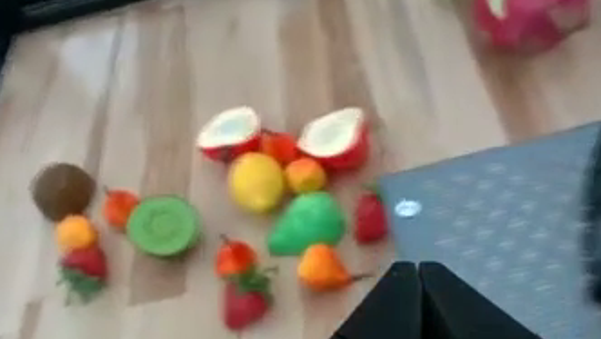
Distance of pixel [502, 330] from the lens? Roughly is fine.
Looks like 7cm.

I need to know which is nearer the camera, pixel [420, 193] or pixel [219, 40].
Going with pixel [420, 193].

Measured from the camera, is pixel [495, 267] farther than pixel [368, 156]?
Nope

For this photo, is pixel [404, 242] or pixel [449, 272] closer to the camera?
Pretty sure it's pixel [449, 272].

